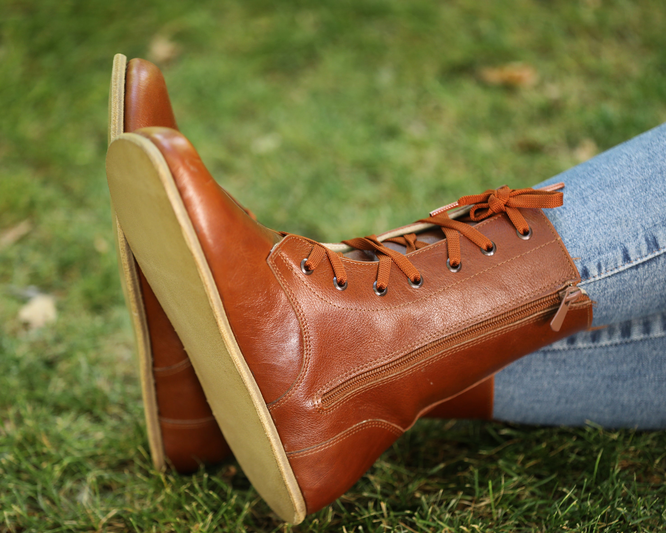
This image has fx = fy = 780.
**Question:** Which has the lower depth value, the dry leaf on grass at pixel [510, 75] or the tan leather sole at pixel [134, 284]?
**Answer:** the tan leather sole

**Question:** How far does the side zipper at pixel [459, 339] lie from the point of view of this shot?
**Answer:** 0.475 m

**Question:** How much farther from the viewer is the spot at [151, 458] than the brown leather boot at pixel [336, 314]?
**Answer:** 0.093 m

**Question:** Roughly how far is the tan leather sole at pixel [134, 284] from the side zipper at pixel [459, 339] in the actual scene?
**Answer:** 0.199 m

